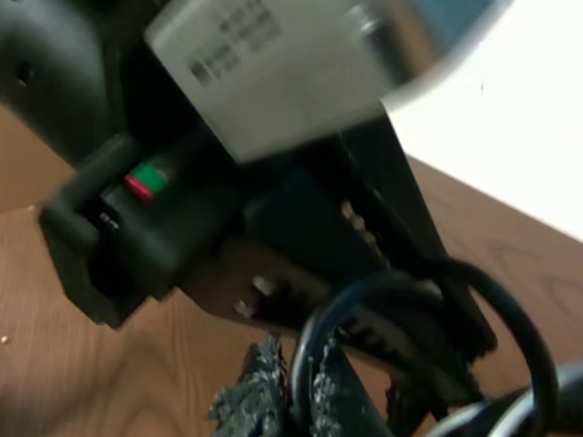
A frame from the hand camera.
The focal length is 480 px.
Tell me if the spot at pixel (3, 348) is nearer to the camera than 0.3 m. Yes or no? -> no
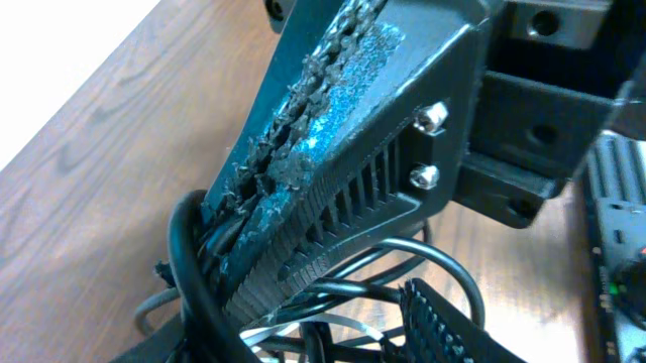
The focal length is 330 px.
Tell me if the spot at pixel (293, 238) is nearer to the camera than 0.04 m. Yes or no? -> no
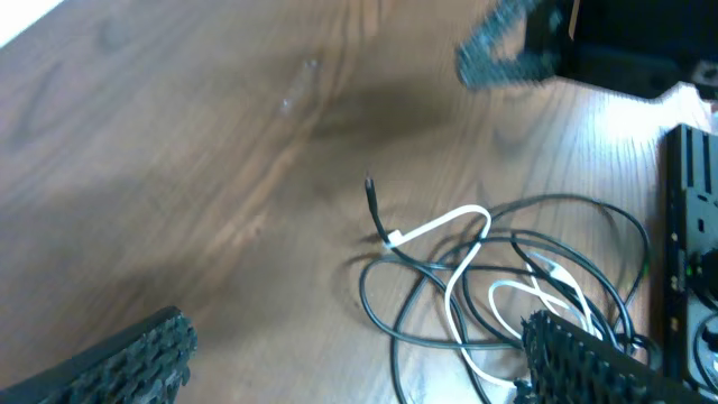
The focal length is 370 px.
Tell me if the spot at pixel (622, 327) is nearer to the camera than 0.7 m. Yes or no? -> yes
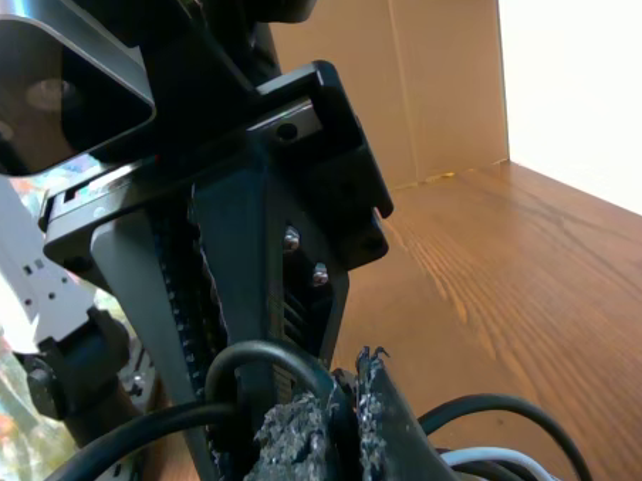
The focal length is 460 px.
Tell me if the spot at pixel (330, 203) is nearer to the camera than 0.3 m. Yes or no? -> yes
